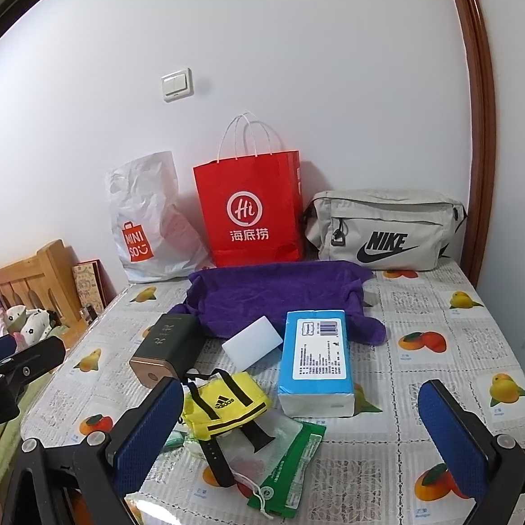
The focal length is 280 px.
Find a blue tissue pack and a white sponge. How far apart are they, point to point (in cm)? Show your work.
Blue tissue pack: pixel (318, 359), depth ≈ 34.4 cm
White sponge: pixel (252, 343), depth ≈ 40.5 cm
Offset in the image plane ≈ 9.5 cm
Depth offset = 40.5 − 34.4 = 6.1 cm
Straight-line distance = √(offset in the image plane² + depth offset²) = √(9.5² + 6.1²) = 11.3 cm
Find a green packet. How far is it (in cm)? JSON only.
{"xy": [291, 467], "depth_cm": 27.2}
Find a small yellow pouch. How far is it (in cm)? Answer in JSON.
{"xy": [225, 405], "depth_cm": 30.8}
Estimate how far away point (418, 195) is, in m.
0.59
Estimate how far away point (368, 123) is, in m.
0.58
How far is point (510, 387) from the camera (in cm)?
31.7
